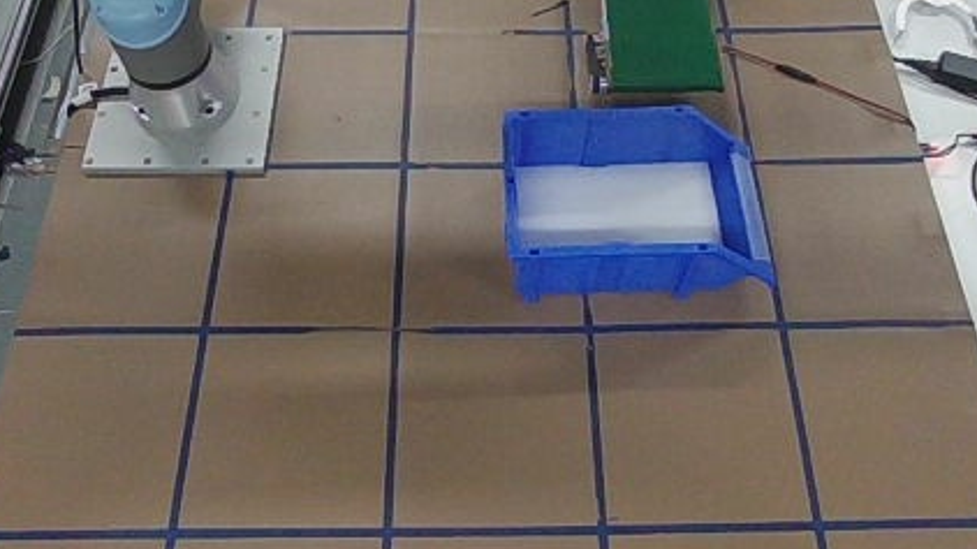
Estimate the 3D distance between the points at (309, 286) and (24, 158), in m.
1.432
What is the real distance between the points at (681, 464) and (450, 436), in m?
0.268
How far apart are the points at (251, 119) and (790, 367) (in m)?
0.789
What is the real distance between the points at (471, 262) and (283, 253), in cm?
24.6
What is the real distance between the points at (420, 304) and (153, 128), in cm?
45.6
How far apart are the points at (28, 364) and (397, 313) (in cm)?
45.1
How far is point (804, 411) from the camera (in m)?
1.006
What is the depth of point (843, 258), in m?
1.105
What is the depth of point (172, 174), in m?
1.178
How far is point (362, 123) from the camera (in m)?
1.219
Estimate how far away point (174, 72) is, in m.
1.104
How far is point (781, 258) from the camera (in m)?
1.102
